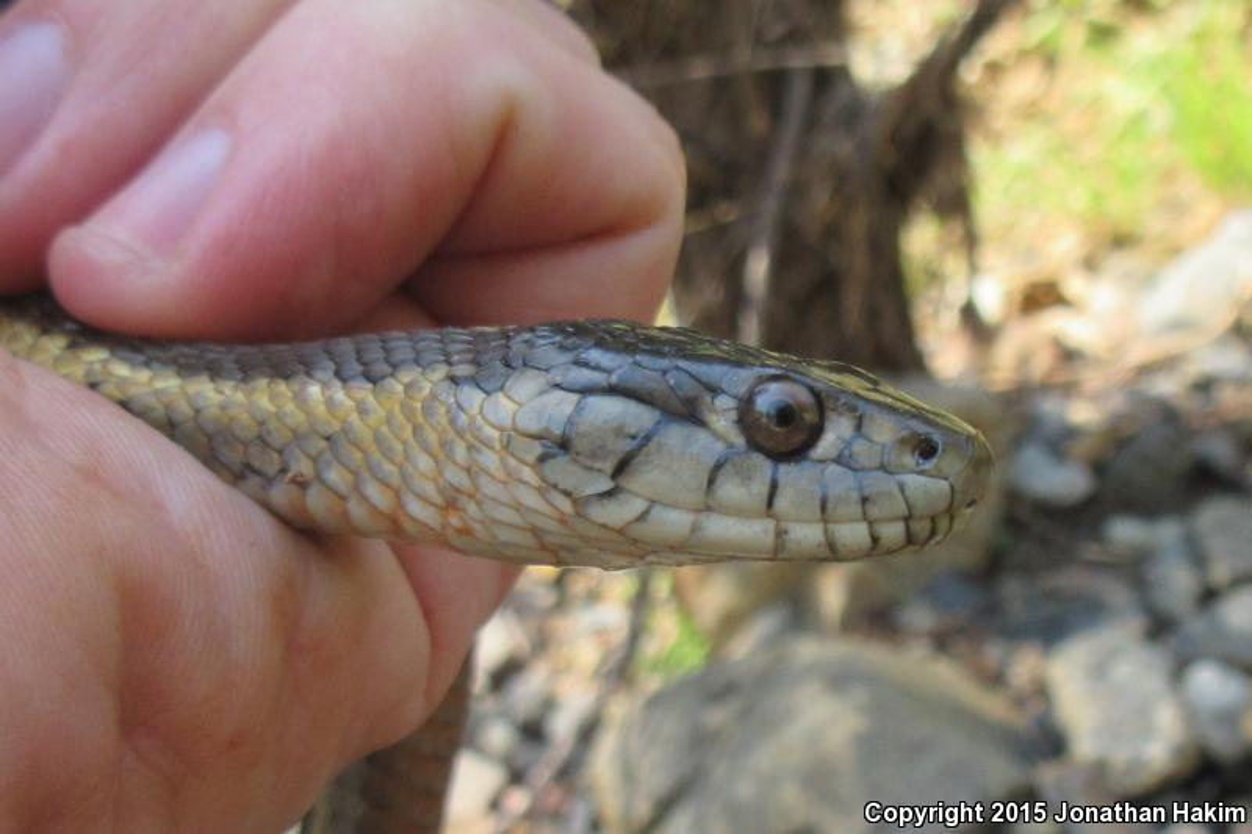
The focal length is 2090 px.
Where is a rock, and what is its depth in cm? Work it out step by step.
Location: (808, 742)
Endpoints: (592, 767), (1021, 723)
Apparent size = √((1021 − 592)² + (767 − 723)²) = 431 px
Real size ≈ 16.0 cm
Depth = focal length × real size / apparent size = 2090 × 16.0 / 431 = 77.6 cm
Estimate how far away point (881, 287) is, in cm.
104.1
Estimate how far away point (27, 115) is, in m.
0.498
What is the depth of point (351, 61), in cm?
47.1
